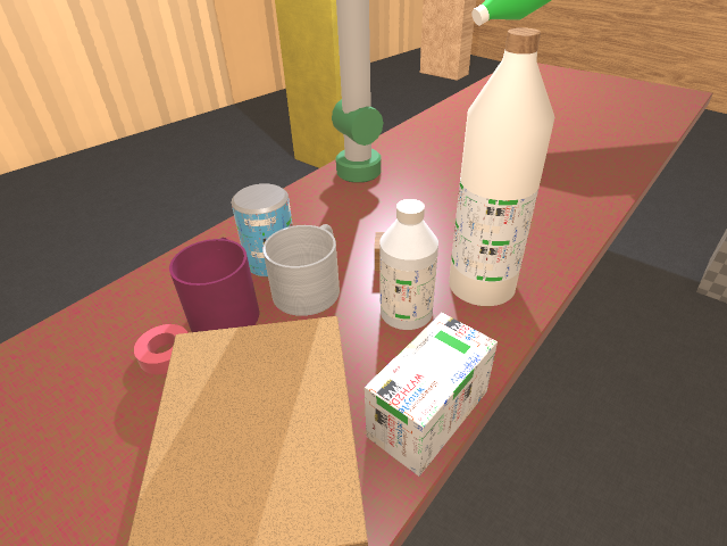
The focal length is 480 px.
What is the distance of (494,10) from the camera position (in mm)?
871

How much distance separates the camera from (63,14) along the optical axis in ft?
7.487

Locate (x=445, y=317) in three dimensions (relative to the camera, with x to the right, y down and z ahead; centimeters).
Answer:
(8.3, 4.5, 48.8)

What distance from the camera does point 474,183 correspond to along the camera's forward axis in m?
0.523

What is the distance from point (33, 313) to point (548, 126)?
1.731 m

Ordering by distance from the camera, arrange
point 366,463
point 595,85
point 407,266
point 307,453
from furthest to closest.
point 595,85 → point 407,266 → point 366,463 → point 307,453

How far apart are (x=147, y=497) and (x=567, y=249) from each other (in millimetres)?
607

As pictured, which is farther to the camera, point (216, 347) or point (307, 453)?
point (216, 347)

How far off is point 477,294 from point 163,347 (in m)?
0.389

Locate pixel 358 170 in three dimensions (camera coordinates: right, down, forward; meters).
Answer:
(-0.009, -0.182, 0.854)

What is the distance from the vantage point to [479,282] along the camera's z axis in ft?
1.946

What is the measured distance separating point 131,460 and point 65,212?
201.5 centimetres

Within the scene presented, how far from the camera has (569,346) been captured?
1.428 metres

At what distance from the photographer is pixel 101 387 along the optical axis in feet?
1.744

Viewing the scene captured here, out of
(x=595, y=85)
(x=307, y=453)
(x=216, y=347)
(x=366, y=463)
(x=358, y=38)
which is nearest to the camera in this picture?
(x=307, y=453)

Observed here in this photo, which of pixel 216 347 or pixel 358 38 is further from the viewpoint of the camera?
pixel 358 38

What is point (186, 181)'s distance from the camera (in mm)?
2292

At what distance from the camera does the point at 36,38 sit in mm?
2256

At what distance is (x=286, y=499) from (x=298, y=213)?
0.514m

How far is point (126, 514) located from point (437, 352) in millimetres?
312

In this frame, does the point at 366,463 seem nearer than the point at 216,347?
Yes

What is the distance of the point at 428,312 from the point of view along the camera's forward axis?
0.583 meters

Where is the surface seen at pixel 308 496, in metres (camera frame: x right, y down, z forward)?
(-0.042, 0.170, 0.367)
